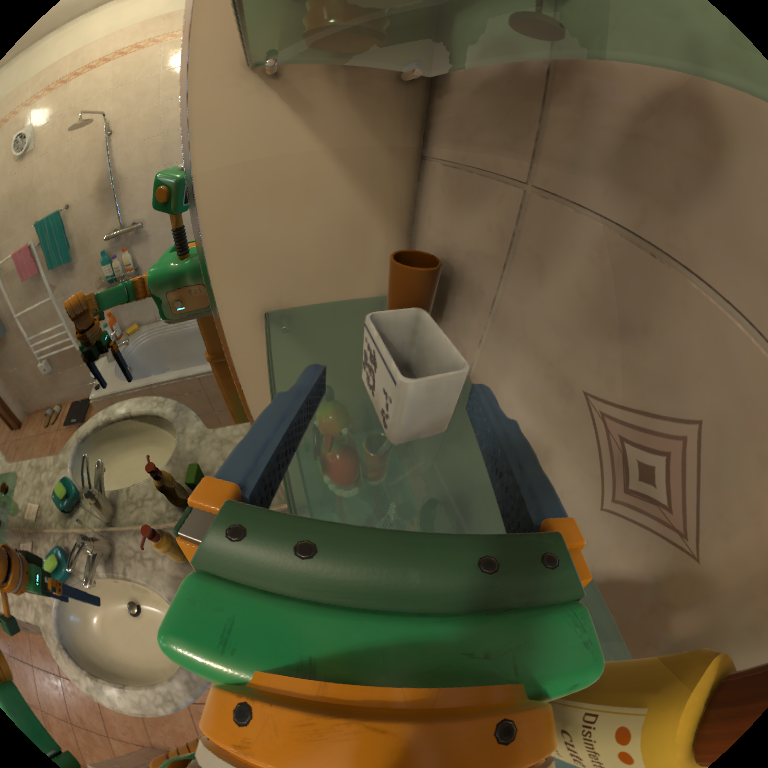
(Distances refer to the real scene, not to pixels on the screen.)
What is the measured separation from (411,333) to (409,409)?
82 mm

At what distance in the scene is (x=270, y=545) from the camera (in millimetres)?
51

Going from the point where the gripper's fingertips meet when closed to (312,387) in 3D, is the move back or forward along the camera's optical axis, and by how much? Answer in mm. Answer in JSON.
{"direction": "back", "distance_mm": 29}

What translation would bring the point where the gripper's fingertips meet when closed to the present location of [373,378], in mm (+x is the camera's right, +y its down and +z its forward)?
(-16, -6, 59)

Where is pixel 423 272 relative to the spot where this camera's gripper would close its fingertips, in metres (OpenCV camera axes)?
(0.025, -0.095, 0.071)

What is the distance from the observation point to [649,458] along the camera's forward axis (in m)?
0.115

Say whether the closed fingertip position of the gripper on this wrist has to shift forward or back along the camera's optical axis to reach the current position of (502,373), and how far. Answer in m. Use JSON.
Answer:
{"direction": "forward", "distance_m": 0.067}

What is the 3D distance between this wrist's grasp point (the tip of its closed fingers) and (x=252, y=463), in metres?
0.098

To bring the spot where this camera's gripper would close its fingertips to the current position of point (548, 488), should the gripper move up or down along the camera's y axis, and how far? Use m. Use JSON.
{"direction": "down", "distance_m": 0.033}

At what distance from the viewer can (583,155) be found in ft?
0.357

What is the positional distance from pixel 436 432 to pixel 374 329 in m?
0.090

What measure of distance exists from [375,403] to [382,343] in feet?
0.186

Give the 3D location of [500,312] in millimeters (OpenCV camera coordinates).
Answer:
(92, -56, 222)

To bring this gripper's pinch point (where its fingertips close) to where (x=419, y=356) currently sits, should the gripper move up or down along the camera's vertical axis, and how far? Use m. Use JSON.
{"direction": "up", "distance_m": 0.025}

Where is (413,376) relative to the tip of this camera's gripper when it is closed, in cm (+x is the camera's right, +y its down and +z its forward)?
(1.9, -0.9, 10.3)

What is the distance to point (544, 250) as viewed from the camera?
0.536 feet

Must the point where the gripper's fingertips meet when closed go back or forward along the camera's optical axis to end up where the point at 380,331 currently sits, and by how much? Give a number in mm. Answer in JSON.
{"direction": "forward", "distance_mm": 69}

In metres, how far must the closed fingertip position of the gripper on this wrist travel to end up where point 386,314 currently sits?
0.081

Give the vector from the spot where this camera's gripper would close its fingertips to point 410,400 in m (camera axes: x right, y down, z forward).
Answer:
(0.008, 0.008, 0.018)

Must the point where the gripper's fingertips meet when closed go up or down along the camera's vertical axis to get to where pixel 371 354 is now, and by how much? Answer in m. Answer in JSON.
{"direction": "up", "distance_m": 0.023}
